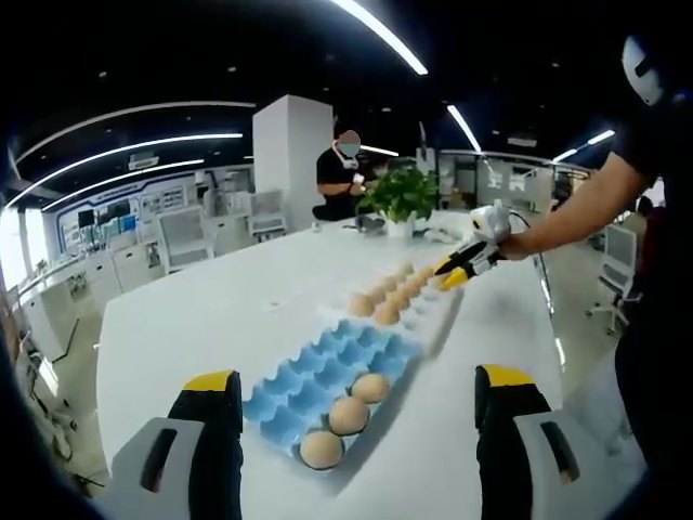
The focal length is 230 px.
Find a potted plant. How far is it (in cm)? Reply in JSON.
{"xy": [403, 197], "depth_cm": 89.2}
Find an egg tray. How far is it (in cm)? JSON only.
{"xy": [289, 405], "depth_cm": 21.6}
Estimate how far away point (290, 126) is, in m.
2.984
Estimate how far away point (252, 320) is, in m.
0.440
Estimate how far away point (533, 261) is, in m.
0.685
